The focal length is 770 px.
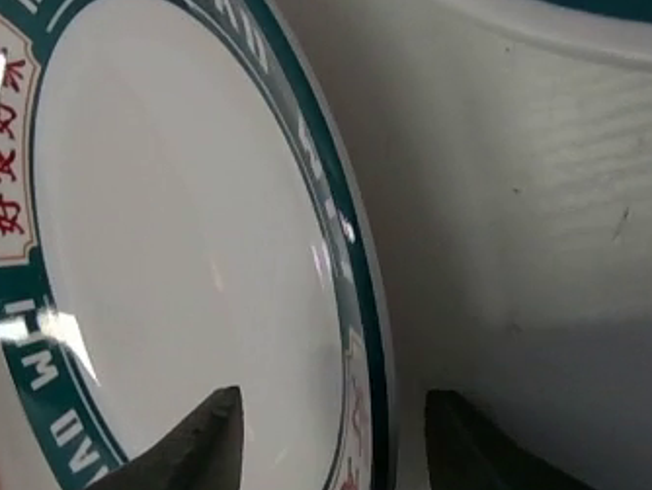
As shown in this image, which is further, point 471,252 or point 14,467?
point 14,467

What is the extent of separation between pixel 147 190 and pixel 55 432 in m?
0.11

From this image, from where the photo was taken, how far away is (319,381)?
0.584 feet

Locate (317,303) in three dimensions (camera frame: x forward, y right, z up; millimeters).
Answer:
(173, -2, -13)

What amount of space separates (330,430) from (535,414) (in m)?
0.06

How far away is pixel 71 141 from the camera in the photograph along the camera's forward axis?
249 mm

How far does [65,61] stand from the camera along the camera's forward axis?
0.758 ft

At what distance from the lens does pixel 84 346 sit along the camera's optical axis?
272 millimetres

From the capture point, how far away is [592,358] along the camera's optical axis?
12.4 cm

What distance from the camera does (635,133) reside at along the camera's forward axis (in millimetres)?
112

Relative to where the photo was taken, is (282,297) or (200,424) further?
(282,297)

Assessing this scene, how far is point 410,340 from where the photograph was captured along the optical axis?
0.508ft

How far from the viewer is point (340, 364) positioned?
6.62 inches

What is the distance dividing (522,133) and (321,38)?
0.05 m

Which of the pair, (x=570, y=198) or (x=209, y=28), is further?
(x=209, y=28)

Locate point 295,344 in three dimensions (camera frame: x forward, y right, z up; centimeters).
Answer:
(18.2, -0.7, -2.4)
